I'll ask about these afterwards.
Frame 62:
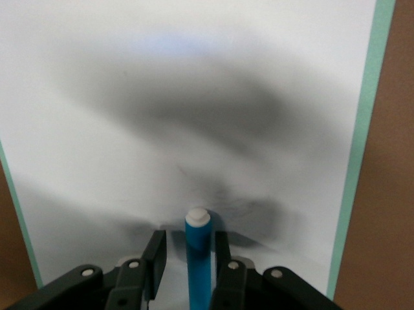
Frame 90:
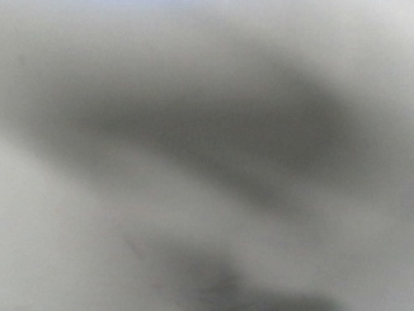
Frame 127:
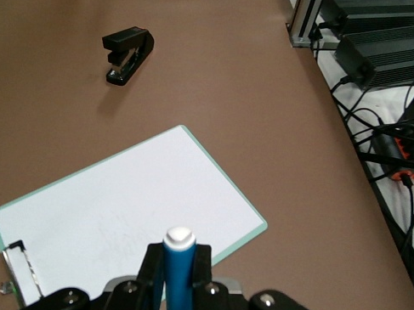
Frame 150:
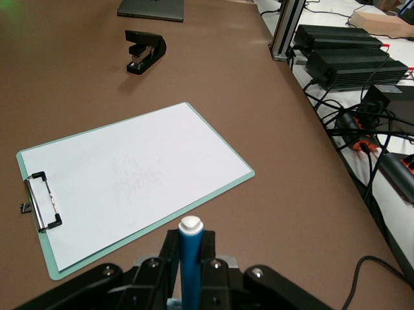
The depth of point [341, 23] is 105 centimeters.
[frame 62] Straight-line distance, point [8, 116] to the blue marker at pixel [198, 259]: 14 centimeters.
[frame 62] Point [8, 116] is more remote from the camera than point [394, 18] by 3 centimeters.
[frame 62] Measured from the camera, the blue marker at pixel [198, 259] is 16 centimeters away.
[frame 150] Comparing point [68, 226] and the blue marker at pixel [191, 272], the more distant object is point [68, 226].
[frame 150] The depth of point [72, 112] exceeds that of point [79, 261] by 17 centimeters.
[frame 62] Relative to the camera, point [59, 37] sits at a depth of 13 centimeters.
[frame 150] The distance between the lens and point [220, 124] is 49 centimeters.
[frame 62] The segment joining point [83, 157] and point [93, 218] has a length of 4 centimeters.
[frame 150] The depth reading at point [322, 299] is 30 centimeters.
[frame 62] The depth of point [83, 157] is 15 centimeters.
